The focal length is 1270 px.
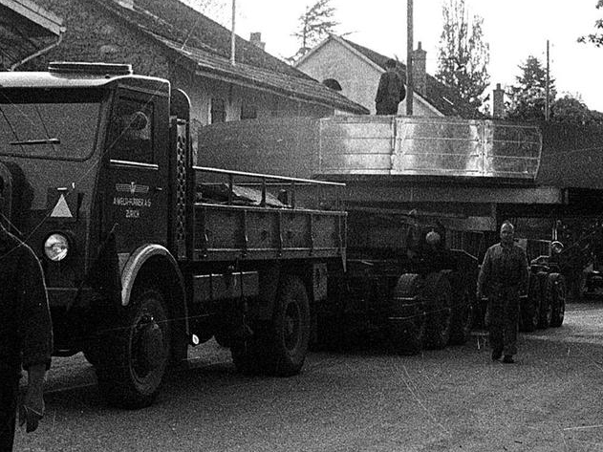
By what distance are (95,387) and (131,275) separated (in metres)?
2.37

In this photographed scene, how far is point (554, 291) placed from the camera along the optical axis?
82.0 feet

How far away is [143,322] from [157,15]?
2958 centimetres

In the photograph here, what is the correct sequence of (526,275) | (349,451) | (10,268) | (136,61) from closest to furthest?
(10,268)
(349,451)
(526,275)
(136,61)

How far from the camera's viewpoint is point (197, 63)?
33.3 m

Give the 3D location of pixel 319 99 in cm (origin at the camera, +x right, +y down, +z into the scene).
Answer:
(59, -407, 4118)

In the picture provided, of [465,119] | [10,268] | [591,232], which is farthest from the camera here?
[591,232]

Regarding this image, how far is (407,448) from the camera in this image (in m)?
9.06

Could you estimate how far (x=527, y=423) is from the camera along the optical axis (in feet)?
34.2

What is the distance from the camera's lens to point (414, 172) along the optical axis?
877 inches

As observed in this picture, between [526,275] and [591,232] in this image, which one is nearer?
[526,275]

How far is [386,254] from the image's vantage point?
1714 centimetres

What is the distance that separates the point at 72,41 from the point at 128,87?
2250 cm

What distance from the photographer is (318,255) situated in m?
14.4

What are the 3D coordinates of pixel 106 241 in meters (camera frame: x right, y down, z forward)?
(-1.57, 0.12, 10.35)

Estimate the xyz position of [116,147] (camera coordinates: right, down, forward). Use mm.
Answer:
(-1543, -653, 10705)

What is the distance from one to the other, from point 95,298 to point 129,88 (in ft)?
6.38

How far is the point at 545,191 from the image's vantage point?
24.2 m

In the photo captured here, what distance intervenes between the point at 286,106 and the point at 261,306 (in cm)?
2807

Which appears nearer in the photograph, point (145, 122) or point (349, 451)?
point (349, 451)

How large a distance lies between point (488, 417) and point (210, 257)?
294 centimetres

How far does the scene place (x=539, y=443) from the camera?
937cm

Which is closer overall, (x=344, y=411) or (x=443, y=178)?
(x=344, y=411)
